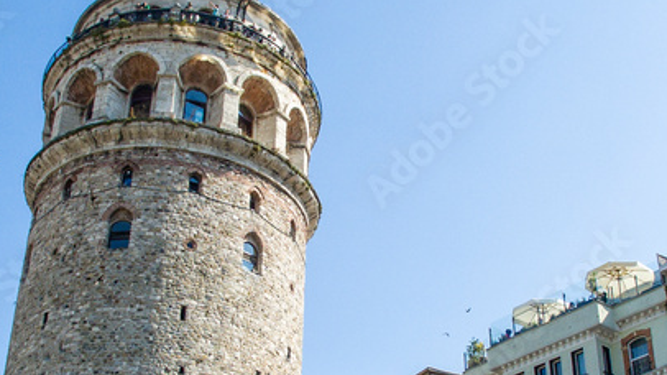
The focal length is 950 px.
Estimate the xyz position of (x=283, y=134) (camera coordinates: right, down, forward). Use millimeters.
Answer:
(-1733, -1796, 33282)

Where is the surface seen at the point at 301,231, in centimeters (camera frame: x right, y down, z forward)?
(-111, 155, 3289)

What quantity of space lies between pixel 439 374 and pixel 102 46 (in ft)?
55.9

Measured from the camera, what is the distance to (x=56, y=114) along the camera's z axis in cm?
3298

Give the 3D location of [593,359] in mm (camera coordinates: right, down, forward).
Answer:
(7517, 4961, 26861)

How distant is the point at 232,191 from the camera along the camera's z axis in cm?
3035

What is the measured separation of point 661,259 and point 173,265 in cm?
1436

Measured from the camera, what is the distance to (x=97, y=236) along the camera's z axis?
28.7 m

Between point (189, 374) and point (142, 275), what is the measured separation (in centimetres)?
326

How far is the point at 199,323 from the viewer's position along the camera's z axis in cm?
2757

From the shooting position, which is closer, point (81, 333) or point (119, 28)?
point (81, 333)

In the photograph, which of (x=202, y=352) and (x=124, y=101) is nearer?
(x=202, y=352)

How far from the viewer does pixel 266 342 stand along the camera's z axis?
2899cm

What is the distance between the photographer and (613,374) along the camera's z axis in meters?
26.9

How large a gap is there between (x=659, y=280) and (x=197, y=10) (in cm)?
1751

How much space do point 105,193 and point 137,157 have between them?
1.53 meters

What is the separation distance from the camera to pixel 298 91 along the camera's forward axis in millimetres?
34858

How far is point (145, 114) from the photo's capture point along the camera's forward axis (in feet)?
104

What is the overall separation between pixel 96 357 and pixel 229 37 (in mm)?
12156

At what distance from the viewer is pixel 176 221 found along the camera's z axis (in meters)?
28.9
